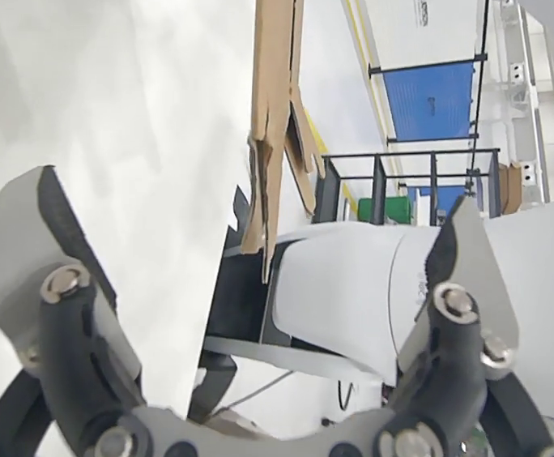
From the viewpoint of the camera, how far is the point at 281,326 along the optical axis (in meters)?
0.598

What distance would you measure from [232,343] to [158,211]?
1.600 feet

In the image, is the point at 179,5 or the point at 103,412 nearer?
the point at 103,412

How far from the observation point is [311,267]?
574 millimetres

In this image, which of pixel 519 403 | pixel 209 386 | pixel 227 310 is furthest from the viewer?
pixel 209 386

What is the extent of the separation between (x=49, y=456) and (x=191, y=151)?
0.841 ft

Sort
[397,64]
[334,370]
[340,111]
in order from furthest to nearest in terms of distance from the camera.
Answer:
[397,64], [340,111], [334,370]

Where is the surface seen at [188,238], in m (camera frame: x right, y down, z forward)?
(-0.085, 0.009, 0.373)

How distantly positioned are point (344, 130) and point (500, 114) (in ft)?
8.290

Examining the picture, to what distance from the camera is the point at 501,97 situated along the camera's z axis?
439.7 centimetres

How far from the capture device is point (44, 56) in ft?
0.714

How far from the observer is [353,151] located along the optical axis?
332.8 centimetres

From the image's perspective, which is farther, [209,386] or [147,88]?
[209,386]

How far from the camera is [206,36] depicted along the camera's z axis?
1.253ft

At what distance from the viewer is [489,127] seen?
4.510 meters

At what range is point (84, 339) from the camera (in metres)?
0.077

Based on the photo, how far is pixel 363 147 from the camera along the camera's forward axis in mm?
3657

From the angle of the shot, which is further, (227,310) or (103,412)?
(227,310)

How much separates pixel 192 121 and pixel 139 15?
0.352 ft

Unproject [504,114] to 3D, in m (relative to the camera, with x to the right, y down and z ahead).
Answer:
(2.678, -1.325, 4.429)

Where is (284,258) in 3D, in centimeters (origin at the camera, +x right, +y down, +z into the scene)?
(1.2, 4.6, 62.3)

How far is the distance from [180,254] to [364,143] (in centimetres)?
358.3

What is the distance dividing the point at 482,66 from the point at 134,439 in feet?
13.710
